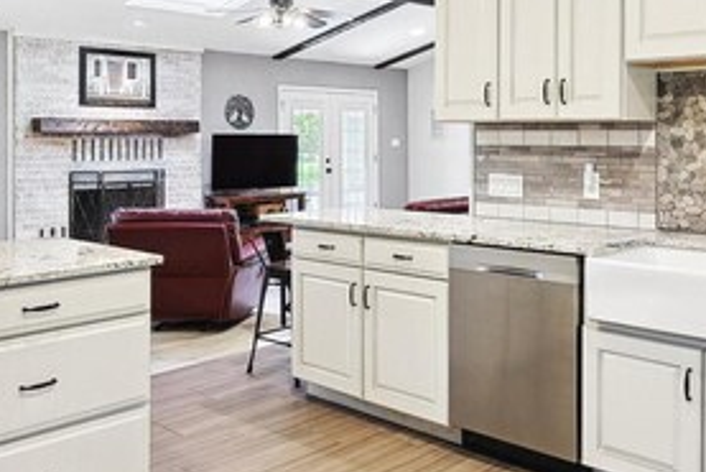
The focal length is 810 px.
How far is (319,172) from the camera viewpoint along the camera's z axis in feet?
34.6

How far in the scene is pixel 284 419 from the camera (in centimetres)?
391

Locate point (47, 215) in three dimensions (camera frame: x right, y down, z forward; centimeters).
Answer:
(-290, -24, 810)

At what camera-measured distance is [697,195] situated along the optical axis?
3.17 meters

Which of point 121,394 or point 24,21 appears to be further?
point 24,21

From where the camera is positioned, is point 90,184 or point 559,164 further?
point 90,184

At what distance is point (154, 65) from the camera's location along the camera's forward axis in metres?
8.75

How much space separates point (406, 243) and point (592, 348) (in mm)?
930

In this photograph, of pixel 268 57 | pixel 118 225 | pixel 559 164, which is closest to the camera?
pixel 559 164

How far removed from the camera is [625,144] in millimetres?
3378

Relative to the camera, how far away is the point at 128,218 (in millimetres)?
5648

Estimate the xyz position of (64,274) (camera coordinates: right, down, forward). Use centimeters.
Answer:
(-88, 10, 263)

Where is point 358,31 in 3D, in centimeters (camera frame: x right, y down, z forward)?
(7, -241, 929)

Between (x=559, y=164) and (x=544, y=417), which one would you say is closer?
(x=544, y=417)

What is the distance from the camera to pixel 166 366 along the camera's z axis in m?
4.88

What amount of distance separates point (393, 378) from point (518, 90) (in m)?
1.36

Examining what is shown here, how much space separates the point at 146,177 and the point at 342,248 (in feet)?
17.8

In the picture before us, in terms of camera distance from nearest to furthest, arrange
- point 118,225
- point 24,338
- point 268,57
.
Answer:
1. point 24,338
2. point 118,225
3. point 268,57

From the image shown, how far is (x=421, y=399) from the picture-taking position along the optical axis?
3.51 meters

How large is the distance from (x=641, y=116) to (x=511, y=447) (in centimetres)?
144

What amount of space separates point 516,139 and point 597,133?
1.49ft

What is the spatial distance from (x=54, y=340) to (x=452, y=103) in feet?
6.37

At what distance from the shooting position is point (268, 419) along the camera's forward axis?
12.9 ft
